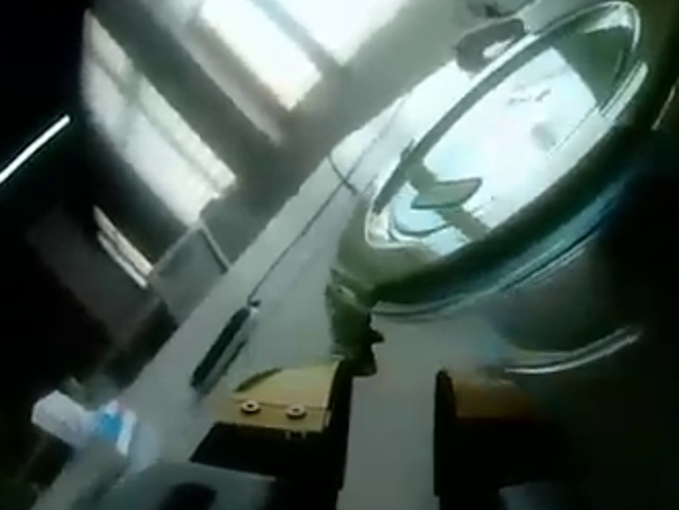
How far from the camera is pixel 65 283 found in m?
4.490

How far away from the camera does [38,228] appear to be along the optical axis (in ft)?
14.344

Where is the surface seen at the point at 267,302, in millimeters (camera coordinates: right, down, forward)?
(-90, 60, 538)

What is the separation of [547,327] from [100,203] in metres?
6.425

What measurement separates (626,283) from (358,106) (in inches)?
68.44

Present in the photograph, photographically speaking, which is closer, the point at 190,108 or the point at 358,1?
the point at 358,1

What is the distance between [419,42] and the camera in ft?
4.381

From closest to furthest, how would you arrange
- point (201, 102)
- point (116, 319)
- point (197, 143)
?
point (201, 102)
point (197, 143)
point (116, 319)

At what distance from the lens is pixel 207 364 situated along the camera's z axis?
0.484m

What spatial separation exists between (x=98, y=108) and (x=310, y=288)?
14.050ft

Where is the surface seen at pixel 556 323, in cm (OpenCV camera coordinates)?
(8.6, 3.0, 16.0)

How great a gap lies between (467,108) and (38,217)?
5647 mm

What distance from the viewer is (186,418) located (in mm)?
434

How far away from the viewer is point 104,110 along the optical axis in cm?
361.1

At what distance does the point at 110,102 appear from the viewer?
3.402 metres

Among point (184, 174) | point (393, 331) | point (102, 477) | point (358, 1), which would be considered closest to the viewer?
point (393, 331)

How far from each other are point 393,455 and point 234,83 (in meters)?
2.358

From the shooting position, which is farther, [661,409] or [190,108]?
[190,108]

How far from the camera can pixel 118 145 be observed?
4006 millimetres

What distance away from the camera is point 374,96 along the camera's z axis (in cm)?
165.4

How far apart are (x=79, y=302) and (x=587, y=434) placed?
18.037 feet

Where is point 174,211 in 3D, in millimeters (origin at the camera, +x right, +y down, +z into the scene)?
(-1720, -400, 4309)
